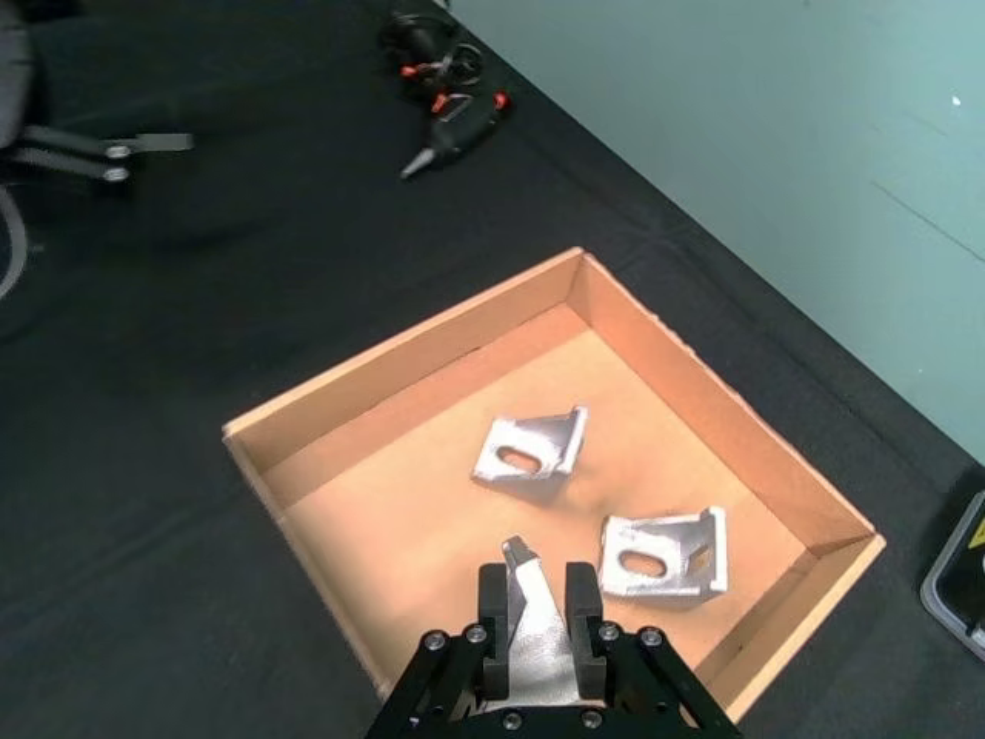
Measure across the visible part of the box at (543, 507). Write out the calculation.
Real size ~ 20.5 cm
Endpoints: (375, 683), (692, 353)
Size in pixels = sqrt((692 - 375)**2 + (683 - 353)**2) = 458 px
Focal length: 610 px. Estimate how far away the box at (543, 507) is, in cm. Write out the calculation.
Depth = focal length * real size / size in pixels = 610 * 20.5 / 458 = 27.3 cm
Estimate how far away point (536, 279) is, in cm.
31.6
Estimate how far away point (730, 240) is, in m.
0.723
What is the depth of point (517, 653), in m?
0.150
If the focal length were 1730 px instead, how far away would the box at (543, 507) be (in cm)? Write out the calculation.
Depth = focal length * real size / size in pixels = 1730 * 20.5 / 458 = 77.4 cm
